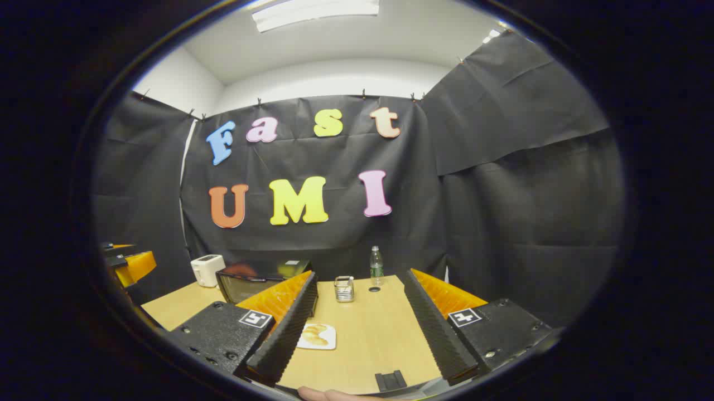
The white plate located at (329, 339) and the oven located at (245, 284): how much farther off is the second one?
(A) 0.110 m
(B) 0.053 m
A
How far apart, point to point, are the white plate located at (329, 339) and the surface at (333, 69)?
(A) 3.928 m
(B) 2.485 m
B
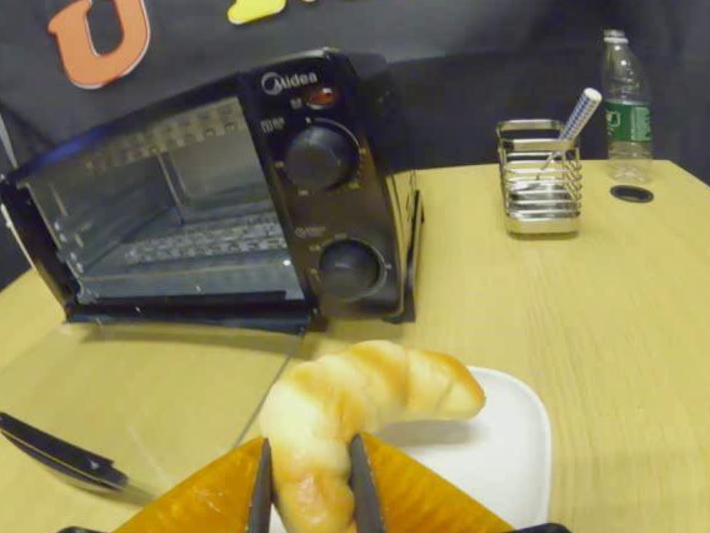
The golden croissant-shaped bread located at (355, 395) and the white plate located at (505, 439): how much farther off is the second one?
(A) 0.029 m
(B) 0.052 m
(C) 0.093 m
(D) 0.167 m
A
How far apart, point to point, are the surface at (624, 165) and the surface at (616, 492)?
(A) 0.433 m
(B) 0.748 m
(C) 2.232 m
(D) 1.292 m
A
